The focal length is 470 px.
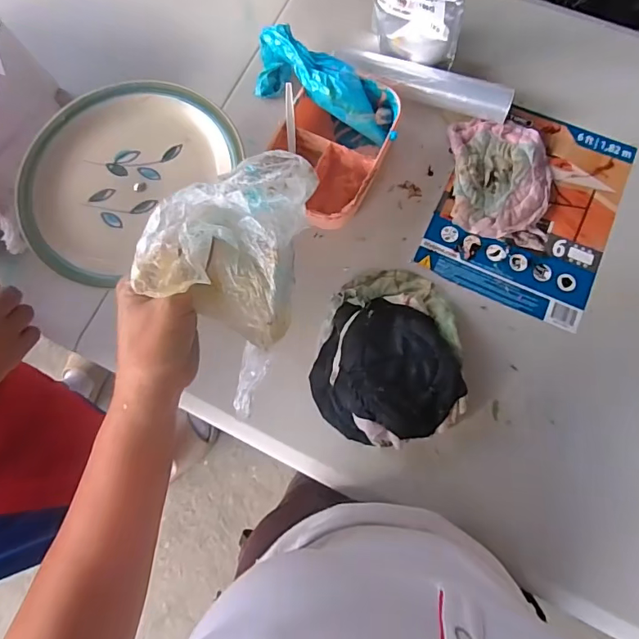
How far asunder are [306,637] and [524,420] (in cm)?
43.0

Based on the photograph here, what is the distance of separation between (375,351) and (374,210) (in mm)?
200

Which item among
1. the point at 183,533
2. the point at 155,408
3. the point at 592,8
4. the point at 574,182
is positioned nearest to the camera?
the point at 155,408

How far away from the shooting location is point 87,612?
1.042 ft

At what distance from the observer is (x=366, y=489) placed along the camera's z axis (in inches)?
22.36

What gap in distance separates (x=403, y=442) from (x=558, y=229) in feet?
1.132

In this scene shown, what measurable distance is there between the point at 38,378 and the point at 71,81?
2.882 feet

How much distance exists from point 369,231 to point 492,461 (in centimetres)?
31.8

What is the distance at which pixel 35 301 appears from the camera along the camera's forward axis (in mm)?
653

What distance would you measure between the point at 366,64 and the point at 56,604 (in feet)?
2.139

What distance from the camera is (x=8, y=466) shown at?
621mm

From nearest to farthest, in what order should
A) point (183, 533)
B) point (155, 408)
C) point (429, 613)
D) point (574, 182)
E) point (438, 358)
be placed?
1. point (429, 613)
2. point (155, 408)
3. point (438, 358)
4. point (574, 182)
5. point (183, 533)

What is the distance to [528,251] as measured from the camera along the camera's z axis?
603 millimetres

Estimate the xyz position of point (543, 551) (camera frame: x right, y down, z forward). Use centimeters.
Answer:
(24.8, 25.0, 54.7)

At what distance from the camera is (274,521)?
0.578 metres

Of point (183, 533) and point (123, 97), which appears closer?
point (123, 97)

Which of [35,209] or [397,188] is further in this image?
[397,188]

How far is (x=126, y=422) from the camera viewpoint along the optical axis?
1.049 feet

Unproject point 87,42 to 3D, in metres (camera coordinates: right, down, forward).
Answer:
(-0.581, -0.698, 1.122)

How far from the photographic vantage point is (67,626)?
1.028ft

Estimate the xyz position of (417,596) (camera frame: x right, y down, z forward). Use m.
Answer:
(0.050, 0.135, 0.252)

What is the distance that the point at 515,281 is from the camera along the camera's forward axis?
0.598 m
